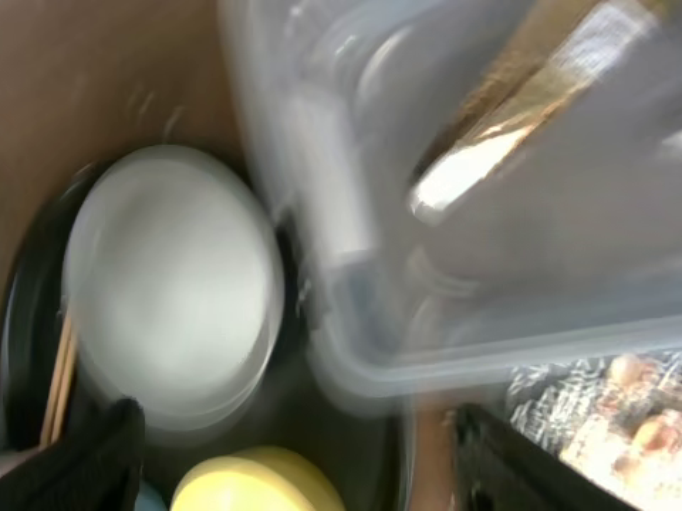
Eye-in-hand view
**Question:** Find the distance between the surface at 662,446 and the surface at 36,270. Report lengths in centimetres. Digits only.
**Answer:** 43.4

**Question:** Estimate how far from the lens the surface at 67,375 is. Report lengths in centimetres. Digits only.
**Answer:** 36.3

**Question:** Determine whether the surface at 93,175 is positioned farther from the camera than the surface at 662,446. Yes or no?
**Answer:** Yes.

